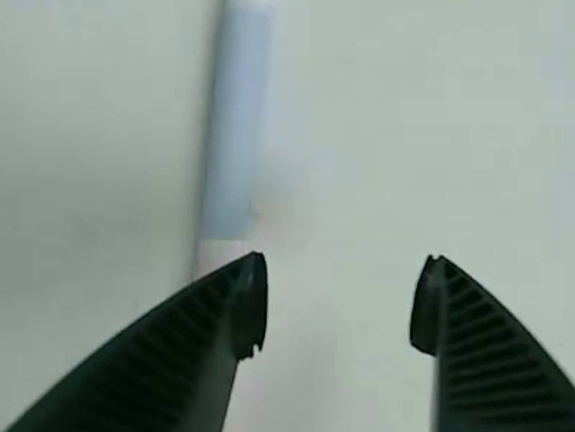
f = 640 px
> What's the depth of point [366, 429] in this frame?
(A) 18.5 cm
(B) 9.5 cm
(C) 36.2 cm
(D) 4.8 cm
A
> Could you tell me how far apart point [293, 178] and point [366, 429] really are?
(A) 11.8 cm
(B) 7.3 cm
B
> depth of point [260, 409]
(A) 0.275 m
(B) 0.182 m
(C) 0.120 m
B
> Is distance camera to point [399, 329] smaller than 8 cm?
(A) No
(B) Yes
A
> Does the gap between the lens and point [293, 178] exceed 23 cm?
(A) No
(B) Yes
A
